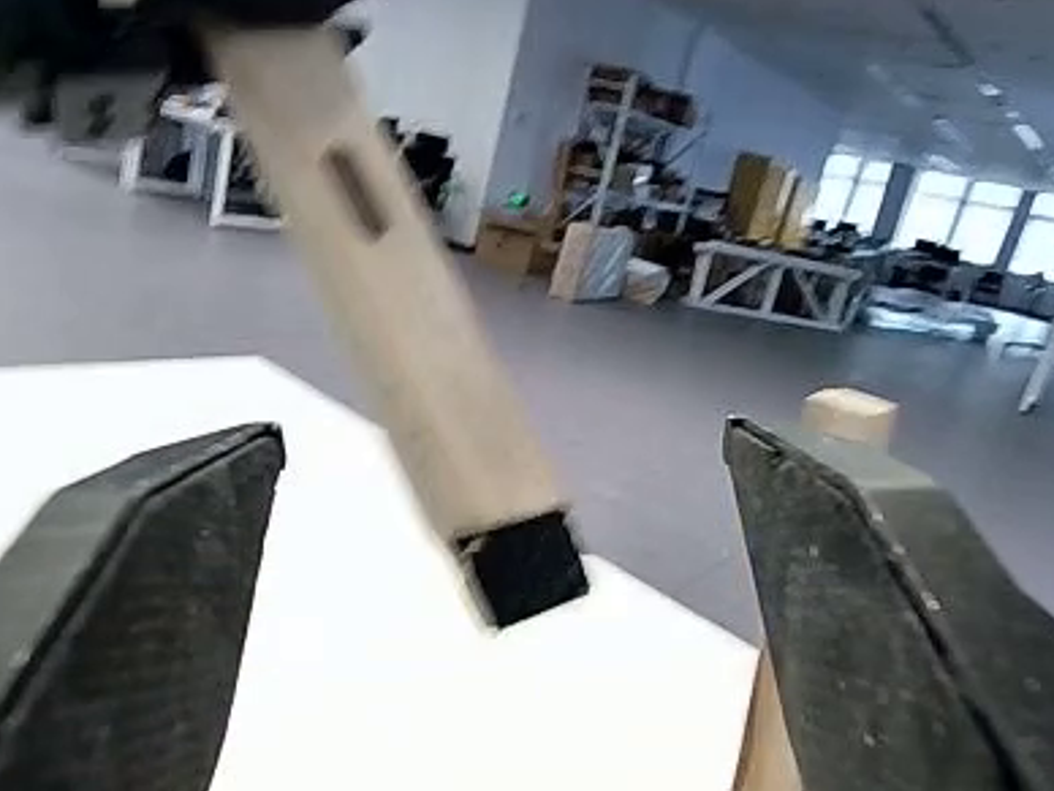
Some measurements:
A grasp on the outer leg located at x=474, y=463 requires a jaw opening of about 3.3cm.
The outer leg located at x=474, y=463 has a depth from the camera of 21.0cm.
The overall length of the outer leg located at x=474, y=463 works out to 16.9cm.
